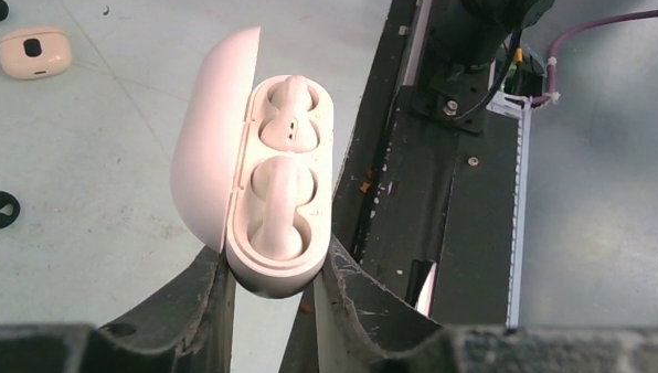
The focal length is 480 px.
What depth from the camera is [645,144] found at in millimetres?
502

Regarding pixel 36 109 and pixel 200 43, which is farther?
pixel 200 43

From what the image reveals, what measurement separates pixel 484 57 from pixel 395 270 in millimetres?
227

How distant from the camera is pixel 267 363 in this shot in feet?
1.034

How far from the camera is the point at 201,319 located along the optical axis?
0.261ft

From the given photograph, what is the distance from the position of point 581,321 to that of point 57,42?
1.550 ft

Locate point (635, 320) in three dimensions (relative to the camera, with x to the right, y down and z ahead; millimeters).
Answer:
(243, 107, 399)

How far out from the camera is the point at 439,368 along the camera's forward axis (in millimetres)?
42

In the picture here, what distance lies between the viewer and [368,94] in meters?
0.458

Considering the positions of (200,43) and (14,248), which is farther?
(200,43)

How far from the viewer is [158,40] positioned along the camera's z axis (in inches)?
16.51

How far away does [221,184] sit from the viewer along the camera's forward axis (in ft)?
0.321

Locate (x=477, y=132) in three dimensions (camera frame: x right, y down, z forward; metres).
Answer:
(0.134, -0.049, 0.446)

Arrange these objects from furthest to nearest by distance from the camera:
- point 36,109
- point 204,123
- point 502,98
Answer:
point 502,98
point 36,109
point 204,123

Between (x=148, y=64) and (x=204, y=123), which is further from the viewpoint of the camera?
(x=148, y=64)

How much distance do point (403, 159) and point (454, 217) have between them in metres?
0.065

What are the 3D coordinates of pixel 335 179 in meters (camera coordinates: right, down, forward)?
(0.004, -0.006, 0.397)

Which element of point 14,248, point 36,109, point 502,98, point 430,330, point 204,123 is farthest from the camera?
point 502,98

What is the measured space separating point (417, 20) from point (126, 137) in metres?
0.326

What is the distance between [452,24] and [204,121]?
0.399 meters

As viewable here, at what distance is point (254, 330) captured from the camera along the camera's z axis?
32.3 centimetres

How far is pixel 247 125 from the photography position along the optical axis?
124 mm

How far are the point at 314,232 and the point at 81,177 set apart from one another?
296mm
